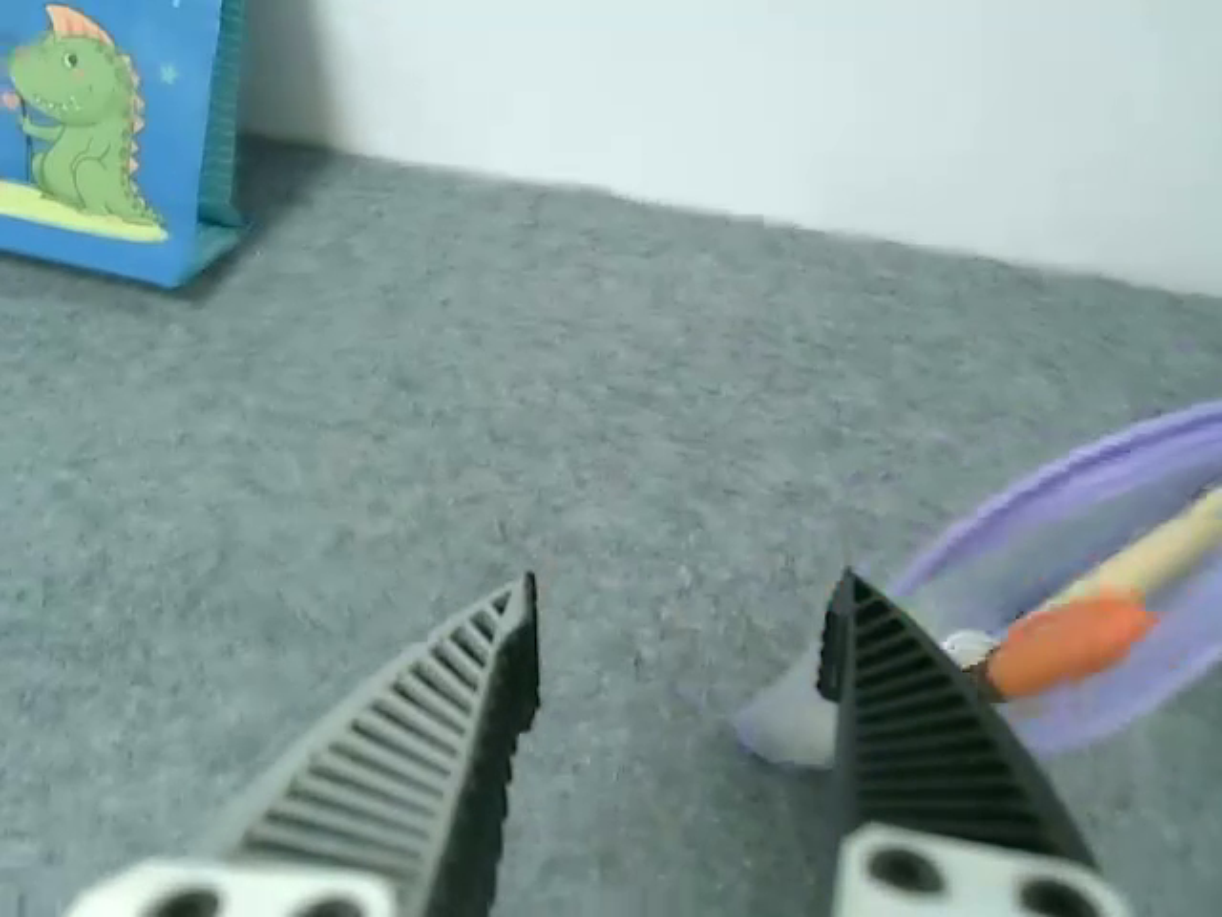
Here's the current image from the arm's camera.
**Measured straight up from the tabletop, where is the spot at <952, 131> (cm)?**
7.4

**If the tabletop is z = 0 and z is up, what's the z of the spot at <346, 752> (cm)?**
23.8

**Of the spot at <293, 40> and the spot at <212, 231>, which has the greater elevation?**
spot at <293, 40>

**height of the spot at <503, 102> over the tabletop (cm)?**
4.7

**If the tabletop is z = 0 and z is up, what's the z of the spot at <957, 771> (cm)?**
24.5

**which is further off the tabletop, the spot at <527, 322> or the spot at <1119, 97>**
spot at <1119, 97>

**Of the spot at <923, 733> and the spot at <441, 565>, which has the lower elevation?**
spot at <441, 565>

